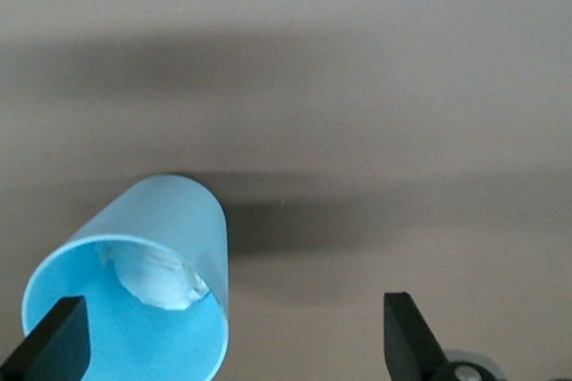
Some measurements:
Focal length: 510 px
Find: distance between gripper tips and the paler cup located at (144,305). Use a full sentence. From the end effector fingertips to the paler cup located at (144,305) it is 0.10 meters.
